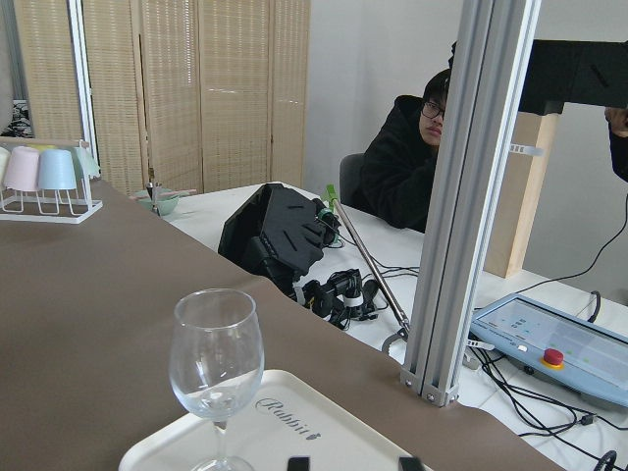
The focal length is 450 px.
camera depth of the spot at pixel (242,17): 213.9cm
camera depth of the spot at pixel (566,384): 72.2cm
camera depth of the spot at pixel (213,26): 205.5cm
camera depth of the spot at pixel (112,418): 50.8cm
